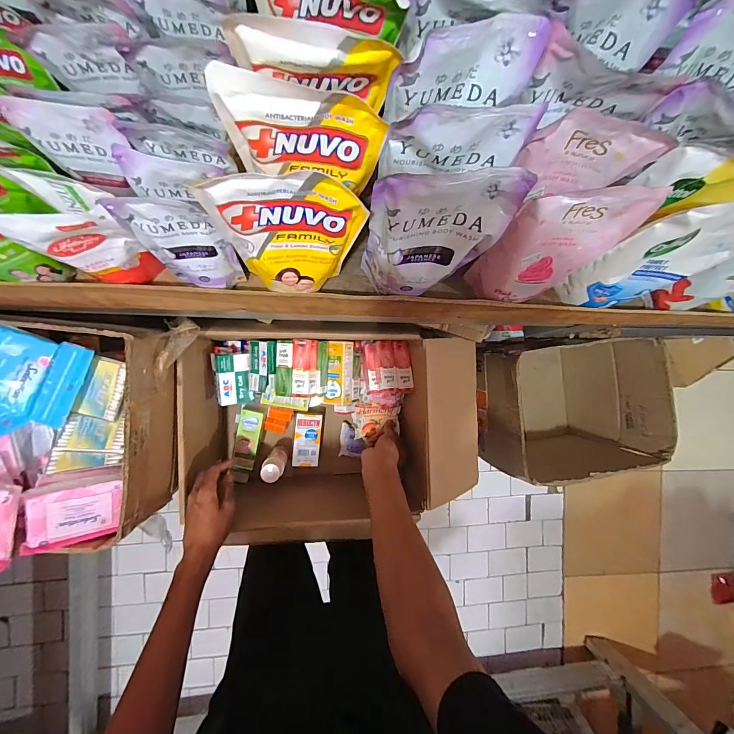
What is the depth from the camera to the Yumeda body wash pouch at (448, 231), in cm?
36.2
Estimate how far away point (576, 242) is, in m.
0.354
